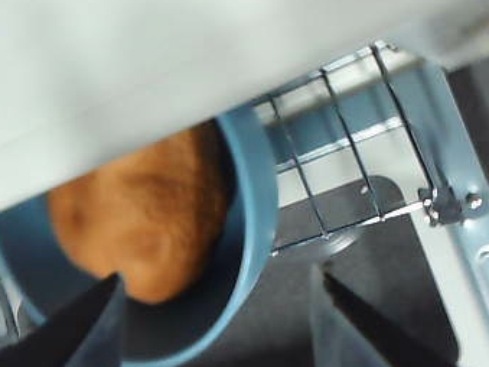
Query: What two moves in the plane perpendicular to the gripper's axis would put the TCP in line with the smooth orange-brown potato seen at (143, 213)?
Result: Left by 28 millimetres / down by 25 millimetres
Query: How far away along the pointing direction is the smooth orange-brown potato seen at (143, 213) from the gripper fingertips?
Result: 88 millimetres
